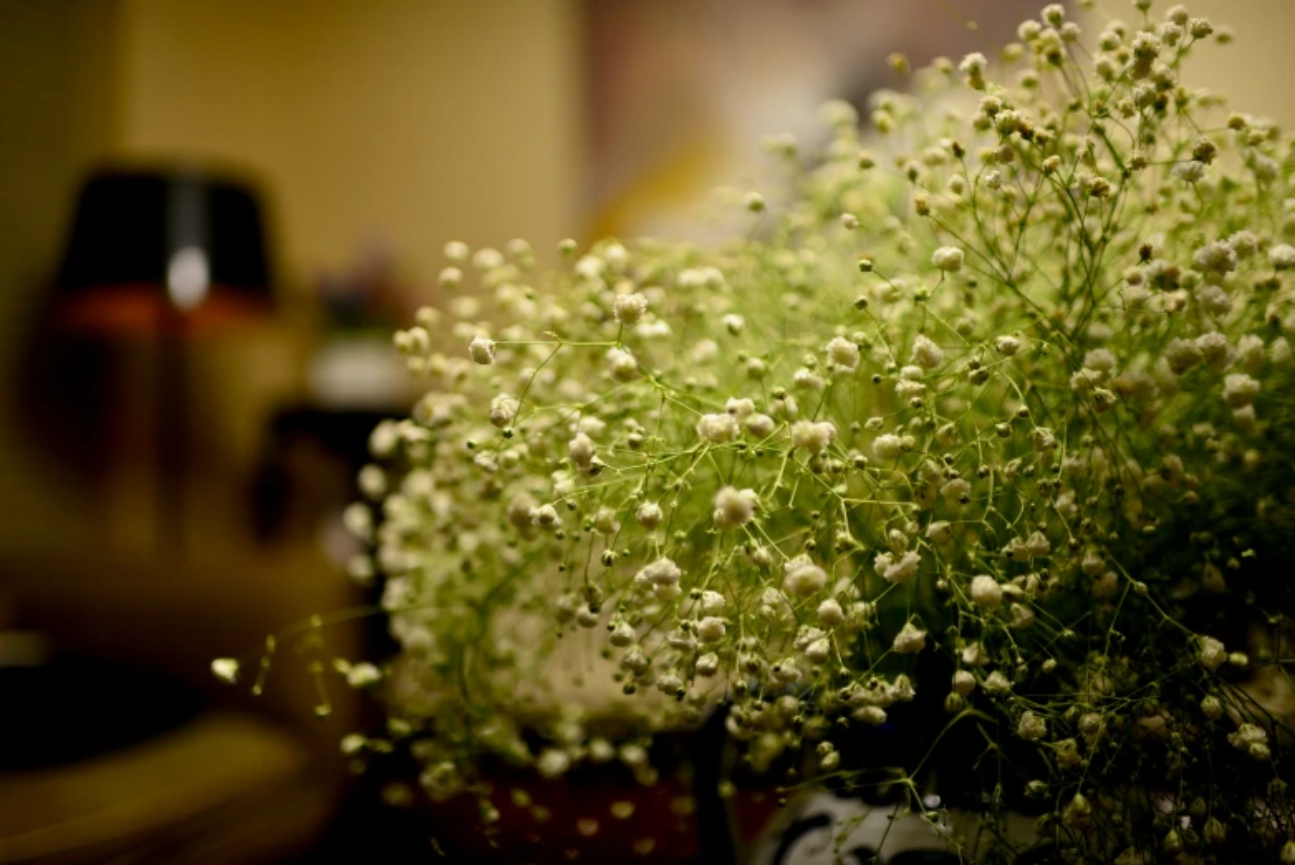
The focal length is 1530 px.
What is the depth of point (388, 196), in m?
2.749
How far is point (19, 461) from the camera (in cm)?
245.1
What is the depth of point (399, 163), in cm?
274.3
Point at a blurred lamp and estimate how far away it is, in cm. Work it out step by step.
Pixel: (164, 292)
Opposite edges: (161, 544), (164, 169)
Apparent size = sqrt((164 - 161)^2 + (544 - 169)^2) = 375 px
Physical size: about 53.0 cm
Distance from the camera = focal length * physical size / apparent size = 1530 * 53.0 / 375 = 216.2 cm
